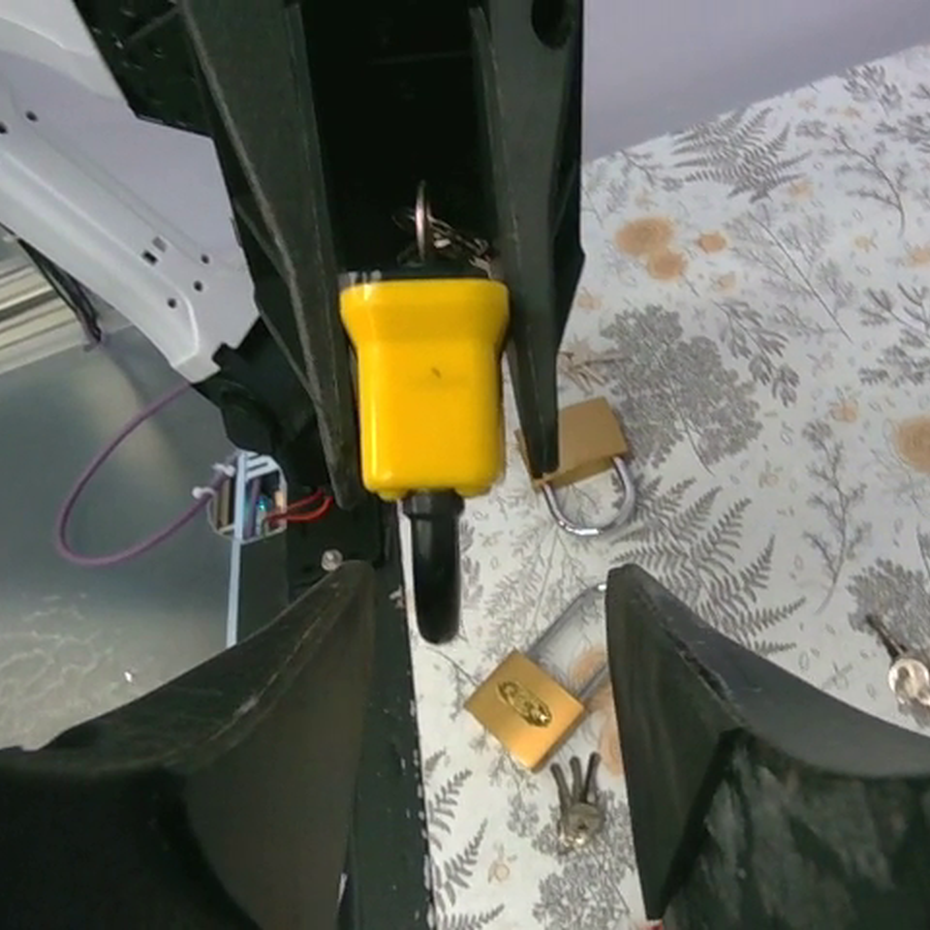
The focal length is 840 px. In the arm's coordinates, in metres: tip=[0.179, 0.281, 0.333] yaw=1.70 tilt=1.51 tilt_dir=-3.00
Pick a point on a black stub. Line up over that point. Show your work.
Black stub: at (434, 508)
Spot straight below the gripper: (491, 577)
Gap right in the image ≈ -0.003 m
Gap up in the image ≈ 0.002 m
Image right, in the arm's axes = (cos(yaw), sin(yaw)) = (cos(1.70), sin(1.70)) = (-0.129, 0.992)
Image up, in the arm's axes = (-sin(yaw), cos(yaw)) = (-0.992, -0.129)
Move = gap right × image right + gap up × image up = -0.003 × (-0.129, 0.992) + 0.002 × (-0.992, -0.129) = (-0.002, -0.003) m
Target = tip + move = (0.179, 0.281) + (-0.002, -0.003) = (0.177, 0.278) m
Length of the move = √((-0.002)² + (-0.003)²) = 0.004 m
Lined up before moving (within 0.02 m)? 0.004 < 0.02, so yes
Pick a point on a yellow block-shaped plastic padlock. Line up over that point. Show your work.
Yellow block-shaped plastic padlock: at (423, 324)
Spot straight below the gripper: (491, 577)
Gap right in the image ≈ 0.001 m
Gap up in the image ≈ 0.025 m
Image right, in the arm's axes = (cos(yaw), sin(yaw)) = (cos(1.70), sin(1.70)) = (-0.129, 0.992)
Image up, in the arm's axes = (-sin(yaw), cos(yaw)) = (-0.992, -0.129)
Move = gap right × image right + gap up × image up = 0.001 × (-0.129, 0.992) + 0.025 × (-0.992, -0.129) = (-0.025, -0.002) m
Target = tip + move = (0.179, 0.281) + (-0.025, -0.002) = (0.154, 0.279) m
Length of the move = √((-0.025)² + (-0.002)²) = 0.025 m
Lined up before moving (within 0.02 m)? 0.025 ≥ 0.02, so no
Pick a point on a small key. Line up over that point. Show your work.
Small key: at (907, 673)
Spot straight below the gripper: (491, 577)
Gap right in the image ≈ 0.120 m
Gap up in the image ≈ 0.096 m, ignoring height (the point only appears below the landing spot because of the viewpoint)
Image right, in the arm's axes = (cos(yaw), sin(yaw)) = (cos(1.70), sin(1.70)) = (-0.129, 0.992)
Image up, in the arm's axes = (-sin(yaw), cos(yaw)) = (-0.992, -0.129)
Move = gap right × image right + gap up × image up = 0.120 × (-0.129, 0.992) + 0.096 × (-0.992, -0.129) = (-0.111, 0.107) m
Target = tip + move = (0.179, 0.281) + (-0.111, 0.107) = (0.068, 0.388) m
Length of the move = √((-0.111)² + 0.107²) = 0.154 m
Lined up before moving (within 0.02 m)? 0.154 ≥ 0.02, so no
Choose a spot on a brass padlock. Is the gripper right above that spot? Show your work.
Brass padlock: at (593, 446)
Spot straight below the gripper: (491, 577)
Gap right in the image ≈ -0.027 m, ignoring height (the point only appears right of the landing spot because of the viewpoint)
Gap up in the image ≈ 0.265 m
Image right, in the arm's axes = (cos(yaw), sin(yaw)) = (cos(1.70), sin(1.70)) = (-0.129, 0.992)
Image up, in the arm's axes = (-sin(yaw), cos(yaw)) = (-0.992, -0.129)
Move = gap right × image right + gap up × image up = -0.027 × (-0.129, 0.992) + 0.265 × (-0.992, -0.129) = (-0.259, -0.061) m
Target = tip + move = (0.179, 0.281) + (-0.259, -0.061) = (-0.080, 0.220) m
Length of the move = √((-0.259)² + (-0.061)²) = 0.266 m
Lined up (within 0.02 m)? 0.266 ≥ 0.02, so no
